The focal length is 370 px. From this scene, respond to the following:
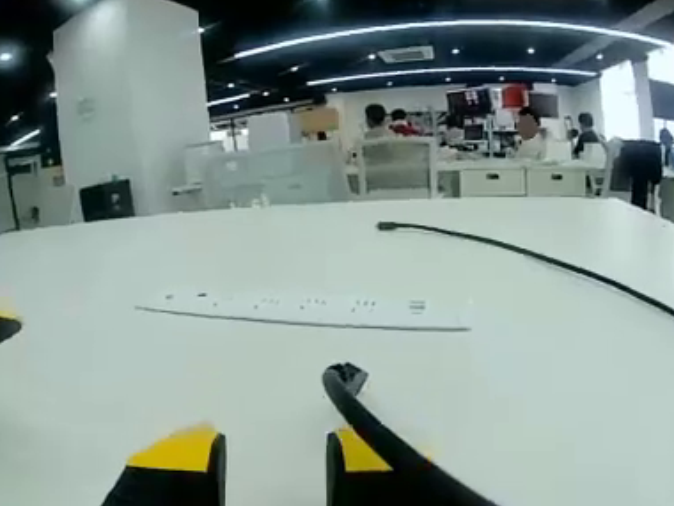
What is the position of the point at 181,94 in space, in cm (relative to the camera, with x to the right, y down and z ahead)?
(-131.1, -139.5, 285.9)

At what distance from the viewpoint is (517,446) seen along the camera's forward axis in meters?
0.140

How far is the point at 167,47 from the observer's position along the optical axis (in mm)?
2622

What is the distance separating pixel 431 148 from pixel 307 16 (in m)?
3.464

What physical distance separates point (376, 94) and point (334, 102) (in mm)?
710

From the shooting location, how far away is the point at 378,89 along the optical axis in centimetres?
566.9

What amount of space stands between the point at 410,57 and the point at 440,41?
58.6cm

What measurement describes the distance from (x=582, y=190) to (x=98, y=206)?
10.398 ft

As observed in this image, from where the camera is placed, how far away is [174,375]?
0.704 ft

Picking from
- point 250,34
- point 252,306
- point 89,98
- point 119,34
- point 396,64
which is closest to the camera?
point 252,306

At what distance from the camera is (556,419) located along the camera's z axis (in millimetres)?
150

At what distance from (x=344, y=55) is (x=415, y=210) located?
5244 millimetres

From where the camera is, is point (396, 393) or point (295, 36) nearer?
point (396, 393)

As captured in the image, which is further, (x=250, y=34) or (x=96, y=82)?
(x=250, y=34)

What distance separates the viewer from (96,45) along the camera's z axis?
223.5 centimetres

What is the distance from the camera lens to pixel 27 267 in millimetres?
541

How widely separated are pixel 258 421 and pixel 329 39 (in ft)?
17.883

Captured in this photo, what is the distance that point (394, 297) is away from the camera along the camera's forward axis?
1.033ft

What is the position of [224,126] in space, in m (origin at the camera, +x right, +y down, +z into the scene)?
(-1.702, -1.971, 5.398)

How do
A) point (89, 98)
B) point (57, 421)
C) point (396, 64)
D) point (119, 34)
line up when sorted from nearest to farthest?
point (57, 421) → point (119, 34) → point (89, 98) → point (396, 64)

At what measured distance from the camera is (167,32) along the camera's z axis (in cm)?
260.4

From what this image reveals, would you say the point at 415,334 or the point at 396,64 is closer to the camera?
the point at 415,334

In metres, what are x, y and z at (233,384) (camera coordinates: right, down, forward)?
(-0.060, 0.079, 0.207)
